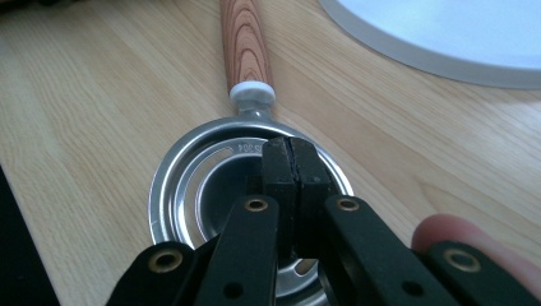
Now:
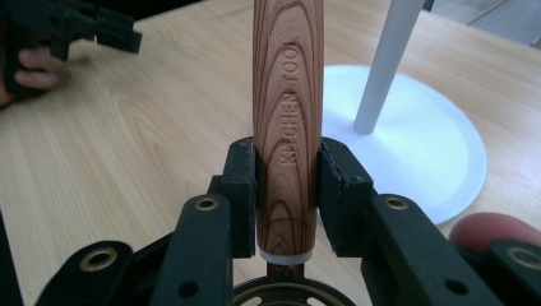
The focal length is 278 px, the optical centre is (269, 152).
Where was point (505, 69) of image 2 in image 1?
out of view
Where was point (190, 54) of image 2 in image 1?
out of view
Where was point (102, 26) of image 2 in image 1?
out of view
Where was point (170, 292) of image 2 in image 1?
on the gripper
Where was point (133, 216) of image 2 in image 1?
[156, 77]
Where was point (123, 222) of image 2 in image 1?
[143, 85]
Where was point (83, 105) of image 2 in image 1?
out of view
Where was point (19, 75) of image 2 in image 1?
out of view
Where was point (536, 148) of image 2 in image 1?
out of view
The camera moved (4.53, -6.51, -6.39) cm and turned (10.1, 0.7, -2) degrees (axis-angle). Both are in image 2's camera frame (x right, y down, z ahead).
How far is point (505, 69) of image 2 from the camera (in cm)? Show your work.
Same point in image 1: out of view, so can't triangulate
Estimated depth ~ 34.1 cm
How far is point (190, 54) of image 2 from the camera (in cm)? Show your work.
Same point in image 1: out of view, so can't triangulate
Estimated depth ~ 36.9 cm
